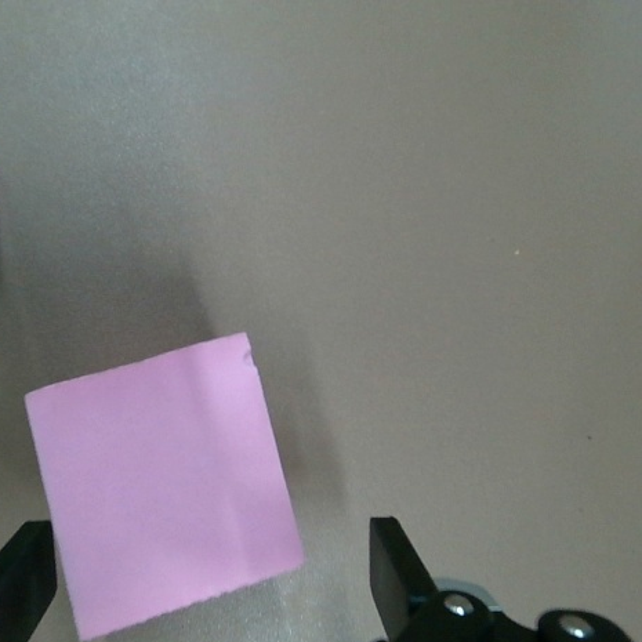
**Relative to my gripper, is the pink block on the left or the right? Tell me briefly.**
Hmm, left.

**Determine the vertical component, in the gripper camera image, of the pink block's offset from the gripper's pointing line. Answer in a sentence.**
It's 2.5cm up.

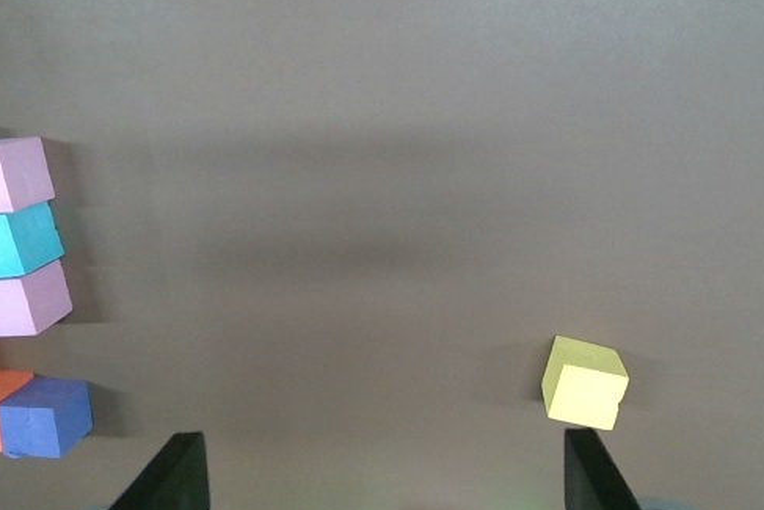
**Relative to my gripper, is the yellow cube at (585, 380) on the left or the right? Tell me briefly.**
Hmm, right.

